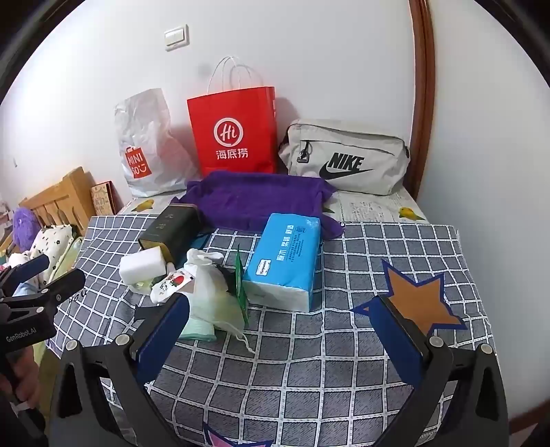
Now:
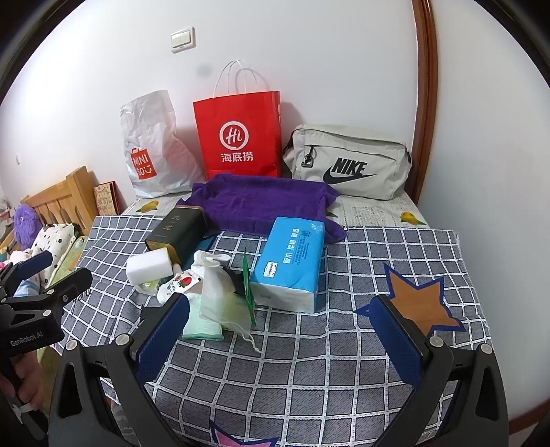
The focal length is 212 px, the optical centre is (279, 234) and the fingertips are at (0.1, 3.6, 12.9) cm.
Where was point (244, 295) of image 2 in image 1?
[235, 293]
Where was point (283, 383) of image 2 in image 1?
[276, 385]
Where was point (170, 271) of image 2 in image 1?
[163, 270]
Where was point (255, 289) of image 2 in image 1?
[248, 287]
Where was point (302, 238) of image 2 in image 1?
[297, 234]
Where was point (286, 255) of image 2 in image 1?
[280, 253]
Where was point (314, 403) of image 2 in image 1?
[309, 406]
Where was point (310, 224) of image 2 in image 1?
[305, 220]
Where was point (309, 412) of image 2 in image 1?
[304, 415]
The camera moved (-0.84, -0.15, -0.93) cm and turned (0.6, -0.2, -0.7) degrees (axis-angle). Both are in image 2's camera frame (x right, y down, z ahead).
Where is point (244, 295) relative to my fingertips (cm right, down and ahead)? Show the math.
In image 1: (235, 293)
Lens distortion: small
Without the rotation = (235, 293) rotated by (-0.6, 0.2, 0.7) degrees = (235, 295)
Parallax in x = 235 - 244 = -9 px, too small to triangulate
Estimated depth: about 29.2 cm
Right of the camera: about -5.1 cm
Down from the camera: about 8.7 cm
From the fingertips = (right, down, depth) - fingertips = (-5.1, 8.7, 29.2) - (0.1, 3.6, 12.9) = (-5.2, 5.1, 16.3) cm
Between the fingers? no
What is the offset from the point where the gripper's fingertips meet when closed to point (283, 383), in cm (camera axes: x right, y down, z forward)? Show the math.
In image 1: (276, 385)
Lens distortion: too large to triangulate
Estimated depth: about 20.1 cm
Right of the camera: about 0.4 cm
Down from the camera: about 17.2 cm
From the fingertips = (right, down, depth) - fingertips = (0.4, 17.2, 20.1) - (0.1, 3.6, 12.9) = (0.3, 13.6, 7.2) cm
Between the fingers? no
